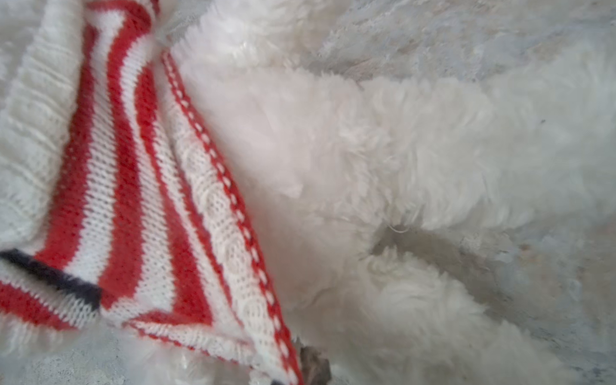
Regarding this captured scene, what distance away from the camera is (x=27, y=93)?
77 mm

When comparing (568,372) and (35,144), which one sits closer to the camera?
(35,144)

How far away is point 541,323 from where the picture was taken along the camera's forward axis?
0.157m

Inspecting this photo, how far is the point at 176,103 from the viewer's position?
0.098 meters

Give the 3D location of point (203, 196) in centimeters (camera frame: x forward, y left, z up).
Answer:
(8.8, 3.3, -0.2)

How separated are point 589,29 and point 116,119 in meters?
0.302

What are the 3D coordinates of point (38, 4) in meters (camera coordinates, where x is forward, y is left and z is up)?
(0.084, 0.080, 0.053)

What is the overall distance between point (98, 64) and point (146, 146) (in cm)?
3.1

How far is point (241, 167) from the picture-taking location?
0.108 meters

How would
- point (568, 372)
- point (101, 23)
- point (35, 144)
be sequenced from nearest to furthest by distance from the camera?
point (35, 144)
point (101, 23)
point (568, 372)

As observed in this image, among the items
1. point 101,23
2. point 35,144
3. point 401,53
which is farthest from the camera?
point 401,53

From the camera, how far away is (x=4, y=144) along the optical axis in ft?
0.239

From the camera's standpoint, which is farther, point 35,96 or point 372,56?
point 372,56

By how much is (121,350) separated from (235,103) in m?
0.189

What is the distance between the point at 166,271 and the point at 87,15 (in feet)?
0.280

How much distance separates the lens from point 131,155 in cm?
9.0

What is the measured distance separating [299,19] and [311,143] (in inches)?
1.78

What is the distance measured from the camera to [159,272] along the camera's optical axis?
91mm

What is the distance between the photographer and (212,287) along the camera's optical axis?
0.090 meters

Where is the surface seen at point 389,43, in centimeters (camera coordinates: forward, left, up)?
(25.2, -6.7, 11.7)

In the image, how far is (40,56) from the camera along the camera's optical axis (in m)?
0.080

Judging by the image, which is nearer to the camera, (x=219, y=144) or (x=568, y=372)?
(x=219, y=144)
